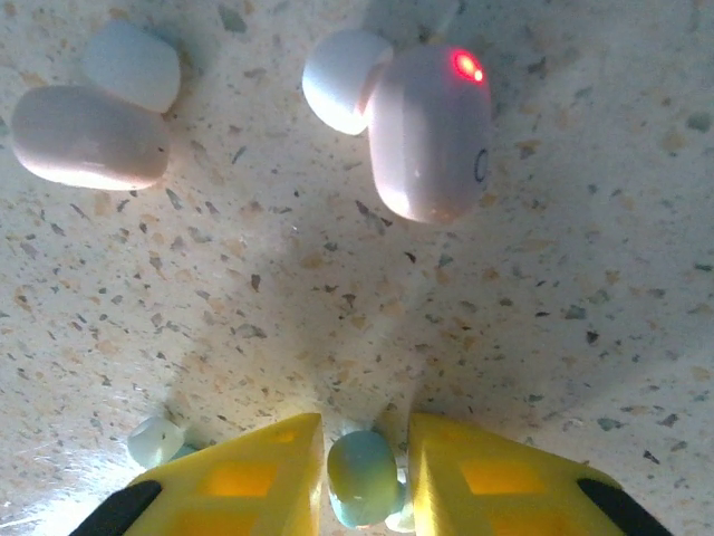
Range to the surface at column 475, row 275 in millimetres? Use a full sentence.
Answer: The camera depth at the surface at column 475, row 275 is 72 mm.
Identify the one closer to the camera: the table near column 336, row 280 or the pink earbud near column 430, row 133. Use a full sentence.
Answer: Measured from the camera, the closer of the table near column 336, row 280 and the pink earbud near column 430, row 133 is the pink earbud.
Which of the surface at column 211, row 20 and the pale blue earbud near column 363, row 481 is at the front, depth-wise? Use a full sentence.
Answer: Of the two, the surface at column 211, row 20 and the pale blue earbud near column 363, row 481, the one nearest the camera is the surface at column 211, row 20.
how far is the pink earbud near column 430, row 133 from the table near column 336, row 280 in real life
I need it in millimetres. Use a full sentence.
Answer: The table near column 336, row 280 and the pink earbud near column 430, row 133 are 34 mm apart.
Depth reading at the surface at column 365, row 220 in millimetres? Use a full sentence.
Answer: From where the picture was taken, the surface at column 365, row 220 is about 71 mm away.
